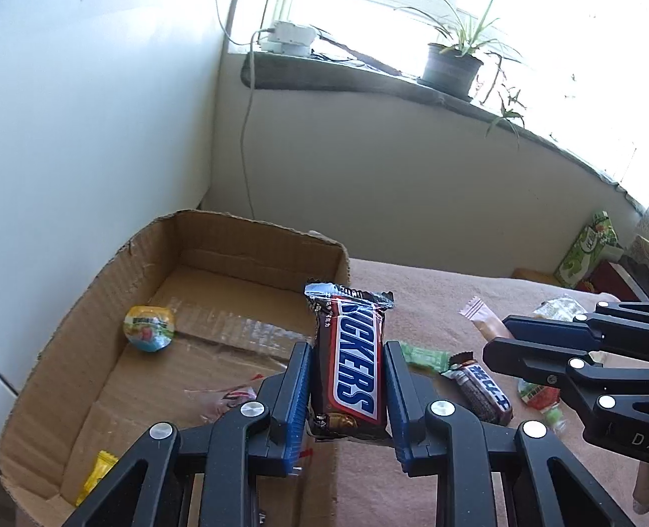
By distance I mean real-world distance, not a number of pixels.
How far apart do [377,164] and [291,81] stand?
10.56 inches

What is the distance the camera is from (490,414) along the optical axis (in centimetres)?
19.6

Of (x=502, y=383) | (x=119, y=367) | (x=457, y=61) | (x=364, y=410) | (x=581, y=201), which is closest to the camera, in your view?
(x=364, y=410)

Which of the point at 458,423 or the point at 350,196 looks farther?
the point at 350,196

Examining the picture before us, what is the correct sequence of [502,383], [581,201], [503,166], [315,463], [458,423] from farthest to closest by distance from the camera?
[581,201], [503,166], [502,383], [315,463], [458,423]

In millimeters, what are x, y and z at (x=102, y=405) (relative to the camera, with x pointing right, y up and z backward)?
(-158, -96, -156)

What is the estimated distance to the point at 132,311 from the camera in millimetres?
203

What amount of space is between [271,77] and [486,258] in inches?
30.66

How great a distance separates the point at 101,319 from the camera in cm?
17.4

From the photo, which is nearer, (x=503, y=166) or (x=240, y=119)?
(x=240, y=119)

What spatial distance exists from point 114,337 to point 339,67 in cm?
60.5

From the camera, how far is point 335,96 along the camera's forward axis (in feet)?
1.881

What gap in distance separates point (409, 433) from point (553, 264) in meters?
1.165

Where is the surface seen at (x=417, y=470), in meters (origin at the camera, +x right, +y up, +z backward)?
(0.023, -0.054, -0.064)

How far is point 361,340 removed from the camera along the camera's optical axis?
0.113 metres

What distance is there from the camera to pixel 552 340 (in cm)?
12.6

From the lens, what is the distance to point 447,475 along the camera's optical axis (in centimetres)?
5.9

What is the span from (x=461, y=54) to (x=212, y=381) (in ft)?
2.478

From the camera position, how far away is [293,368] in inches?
3.96

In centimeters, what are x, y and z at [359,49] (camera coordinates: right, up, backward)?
(10.8, 76.2, -89.2)

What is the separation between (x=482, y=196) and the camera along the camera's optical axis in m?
0.725

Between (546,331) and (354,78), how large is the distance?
1.965ft
